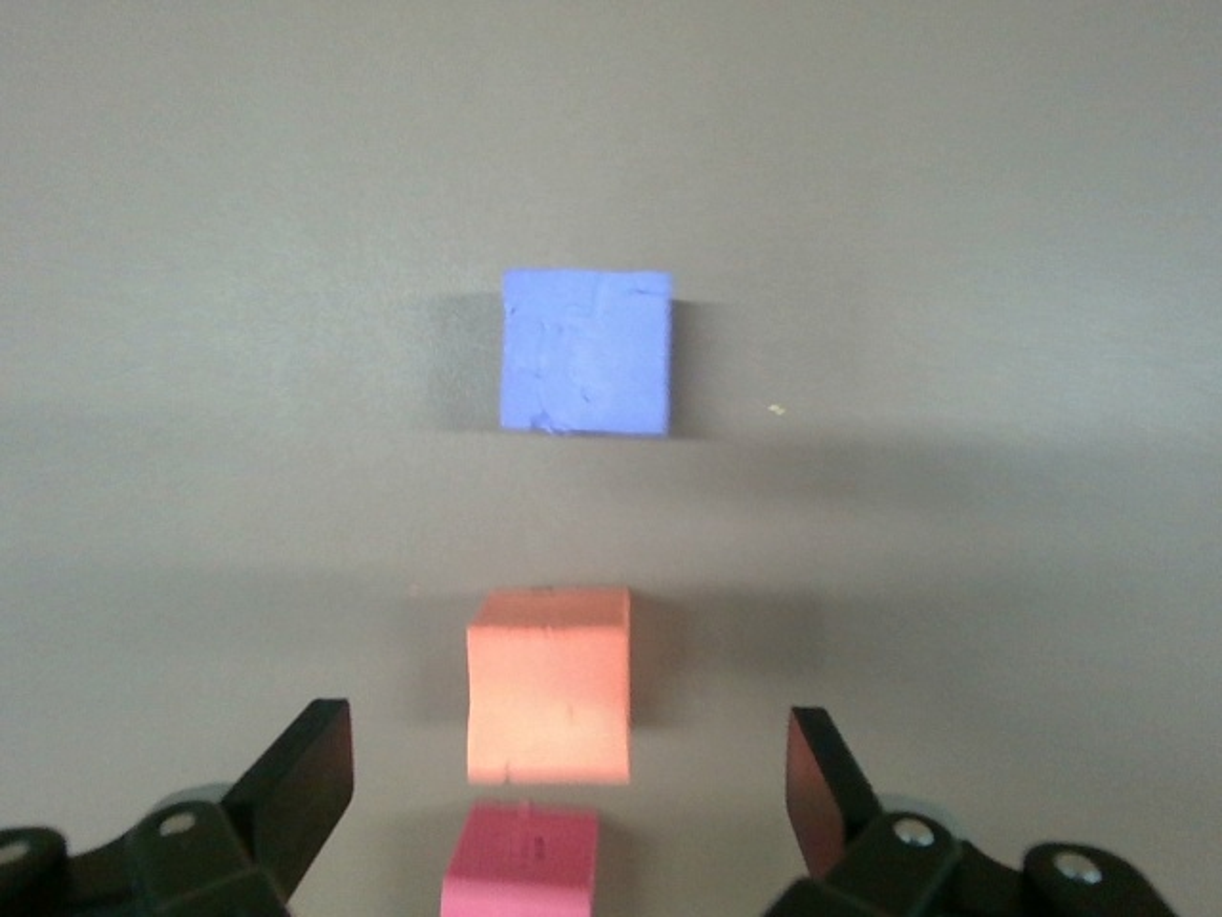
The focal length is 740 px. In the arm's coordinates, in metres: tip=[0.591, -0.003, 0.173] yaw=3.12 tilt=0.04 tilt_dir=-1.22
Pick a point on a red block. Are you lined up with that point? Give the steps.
Red block: at (524, 860)
Going straight down, the gripper lands at: (600, 582)
Offset right in the image ~ -0.033 m
Offset up in the image ~ -0.112 m
Image right, in the arm's axes = (cos(yaw), sin(yaw)) = (cos(3.12), sin(3.12)) = (-1.000, 0.022)
Image up, in the arm's axes = (-sin(yaw), cos(yaw)) = (-0.022, -1.000)
Move = offset right * image right + offset up * image up = -0.033 * (-1.000, 0.022) + (-0.112) * (-0.022, -1.000) = (0.035, 0.111) m
Target = tip + move = (0.591, -0.003) + (0.035, 0.111) = (0.626, 0.108) m
Distance to move = sqrt(0.035**2 + 0.111**2) = 0.116 m
Lined up (within 0.02 m)? 0.116 >= 0.02, so no
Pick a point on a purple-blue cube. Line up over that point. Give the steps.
Purple-blue cube: at (587, 333)
Going straight down, the gripper lands at: (600, 582)
Offset right in the image ~ 0.000 m
Offset up in the image ~ 0.105 m
Image right, in the arm's axes = (cos(yaw), sin(yaw)) = (cos(3.12), sin(3.12)) = (-1.000, 0.022)
Image up, in the arm's axes = (-sin(yaw), cos(yaw)) = (-0.022, -1.000)
Move = offset right * image right + offset up * image up = 0.000 * (-1.000, 0.022) + 0.105 * (-0.022, -1.000) = (-0.002, -0.105) m
Target = tip + move = (0.591, -0.003) + (-0.002, -0.105) = (0.589, -0.108) m
Distance to move = sqrt((-0.002)**2 + (-0.105)**2) = 0.105 m
Lined up already (within 0.02 m)? 0.105 >= 0.02, so no
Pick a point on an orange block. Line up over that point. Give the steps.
Orange block: at (545, 648)
Going straight down, the gripper lands at: (600, 582)
Offset right in the image ~ -0.019 m
Offset up in the image ~ -0.013 m
Image right, in the arm's axes = (cos(yaw), sin(yaw)) = (cos(3.12), sin(3.12)) = (-1.000, 0.022)
Image up, in the arm's axes = (-sin(yaw), cos(yaw)) = (-0.022, -1.000)
Move = offset right * image right + offset up * image up = -0.019 * (-1.000, 0.022) + (-0.013) * (-0.022, -1.000) = (0.019, 0.013) m
Target = tip + move = (0.591, -0.003) + (0.019, 0.013) = (0.610, 0.010) m
Distance to move = sqrt(0.019**2 + 0.013**2) = 0.023 m
Lined up already (within 0.02 m)? 0.023 >= 0.02, so no
